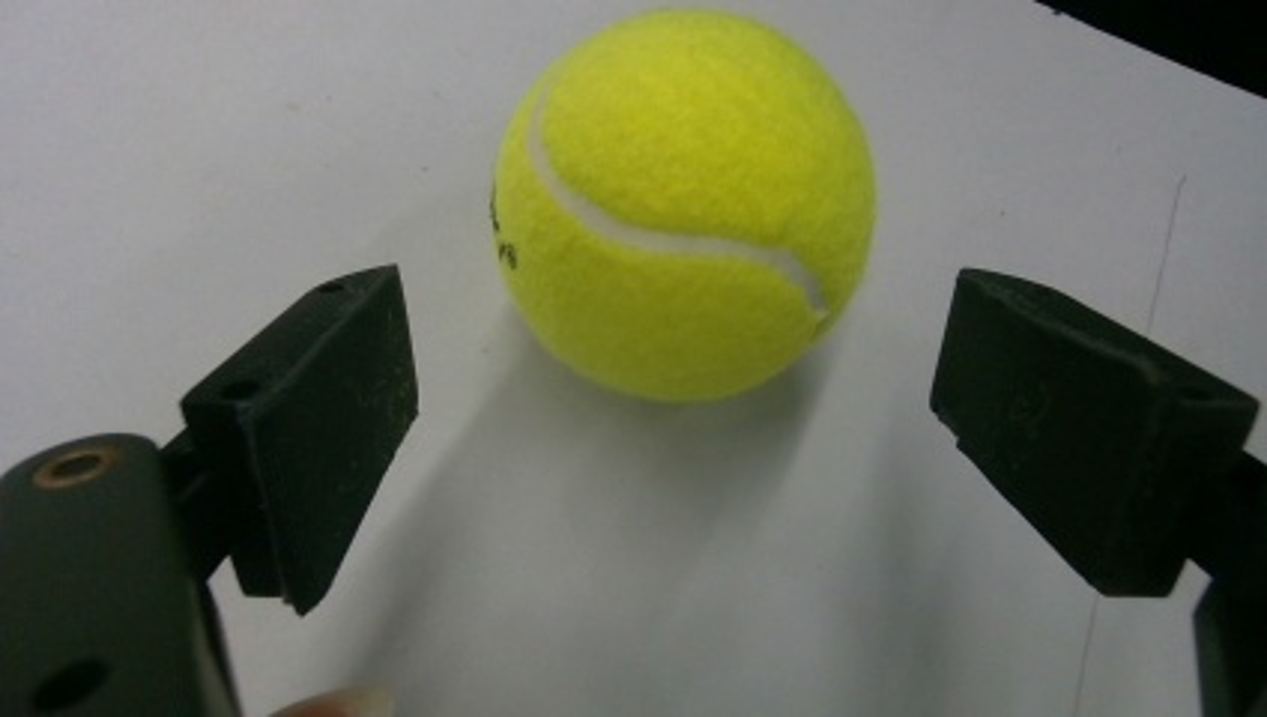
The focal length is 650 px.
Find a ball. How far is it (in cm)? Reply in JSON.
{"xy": [685, 204], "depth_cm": 8.7}
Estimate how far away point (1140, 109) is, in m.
0.211
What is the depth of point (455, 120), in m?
0.165
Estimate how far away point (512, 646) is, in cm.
10.9
